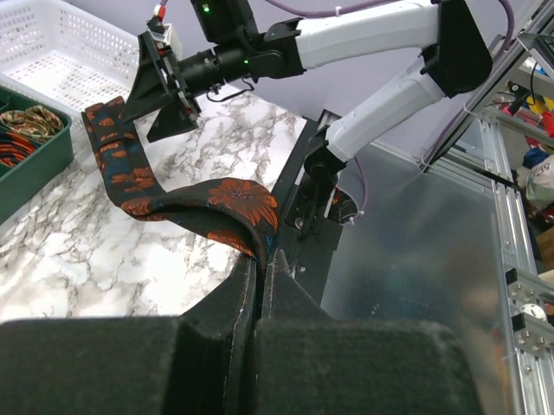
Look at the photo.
deeper object, point (363, 113) vs point (142, 22) ... point (142, 22)
measured depth of point (50, 67) ... 72.9 cm
point (340, 316) observed depth ... 57.2 cm
depth to point (502, 136) ... 114.3 cm
point (163, 224) depth from viewpoint ... 58.4 cm
distance from camera to point (463, 220) ... 81.1 cm
